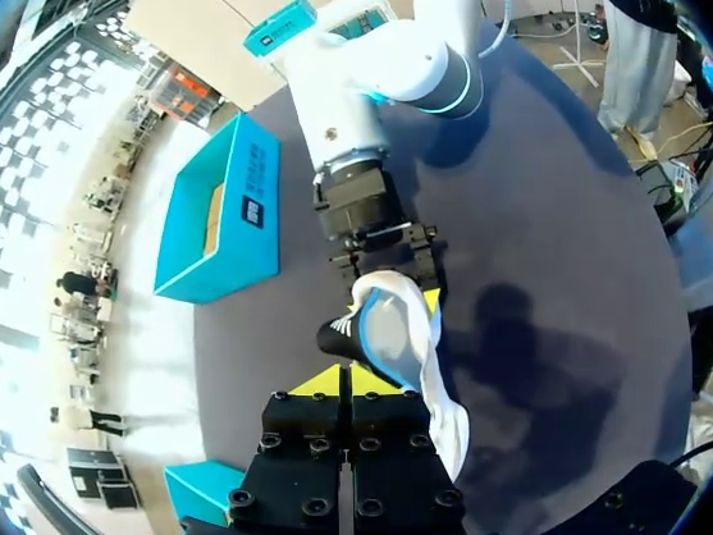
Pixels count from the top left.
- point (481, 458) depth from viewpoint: 25.2 cm
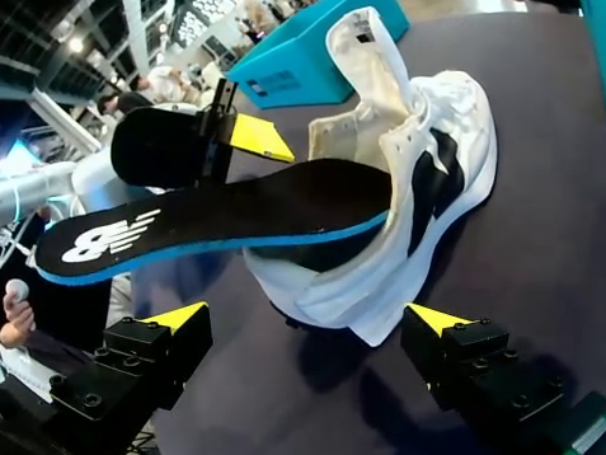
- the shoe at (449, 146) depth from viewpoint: 17.6 cm
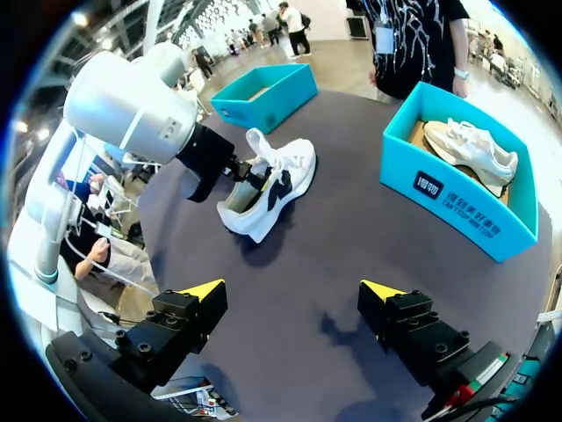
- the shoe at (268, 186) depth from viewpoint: 36.6 cm
